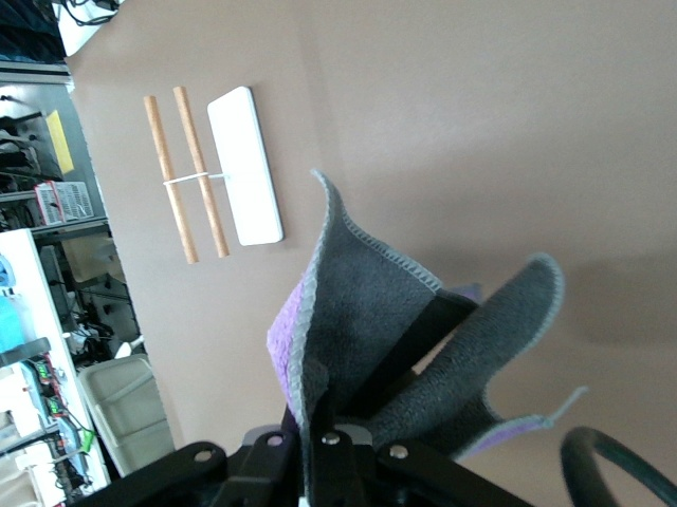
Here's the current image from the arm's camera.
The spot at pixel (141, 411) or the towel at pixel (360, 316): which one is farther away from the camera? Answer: The more distant is the spot at pixel (141, 411).
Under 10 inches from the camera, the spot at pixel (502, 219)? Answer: no
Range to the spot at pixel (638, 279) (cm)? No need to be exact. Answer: That's 35 centimeters.
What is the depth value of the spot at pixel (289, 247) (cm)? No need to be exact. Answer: It's 63 centimeters away.
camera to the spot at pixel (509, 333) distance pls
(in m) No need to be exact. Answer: About 0.19 meters.
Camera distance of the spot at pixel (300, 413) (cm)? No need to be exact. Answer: Depth: 13 centimeters.
